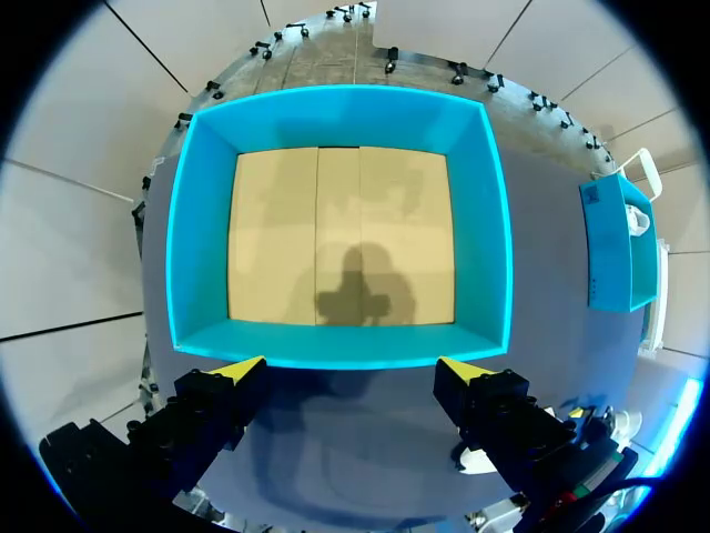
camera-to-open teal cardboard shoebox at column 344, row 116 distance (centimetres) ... 26.0
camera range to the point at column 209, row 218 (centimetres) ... 28.0
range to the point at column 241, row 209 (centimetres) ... 33.9
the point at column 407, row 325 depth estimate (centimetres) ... 33.9
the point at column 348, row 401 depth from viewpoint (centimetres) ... 34.3
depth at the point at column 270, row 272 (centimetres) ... 34.0
